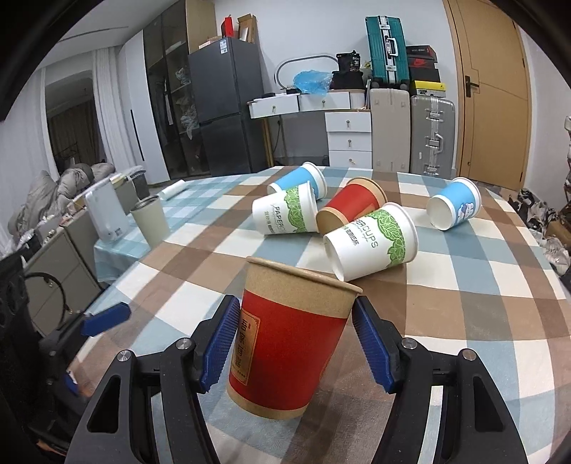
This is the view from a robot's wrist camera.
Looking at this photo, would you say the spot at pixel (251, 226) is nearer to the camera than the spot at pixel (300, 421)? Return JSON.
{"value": false}

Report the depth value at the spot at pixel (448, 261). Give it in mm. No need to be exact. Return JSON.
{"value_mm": 231}

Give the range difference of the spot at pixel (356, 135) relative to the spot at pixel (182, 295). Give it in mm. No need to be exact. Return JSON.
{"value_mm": 1199}

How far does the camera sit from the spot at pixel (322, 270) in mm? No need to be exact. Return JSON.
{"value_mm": 252}

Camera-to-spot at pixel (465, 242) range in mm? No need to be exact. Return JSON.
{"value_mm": 252}

